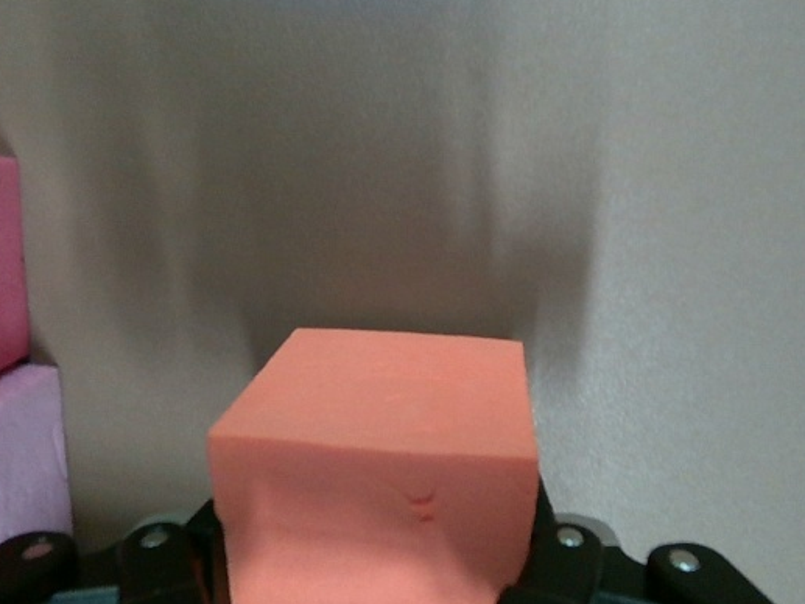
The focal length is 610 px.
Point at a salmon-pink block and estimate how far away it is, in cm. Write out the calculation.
Position in the image: (374, 469)
Opposite edges: (214, 483), (537, 483)
Span in the image = 537 - 214 = 323 px
Physical span ≈ 6.0 cm
Distance from the camera = focal length · physical span / span in the image = 610 · 6.0 / 323 = 11.3 cm
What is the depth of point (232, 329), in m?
0.176
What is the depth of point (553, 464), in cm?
17.9
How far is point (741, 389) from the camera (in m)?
0.170
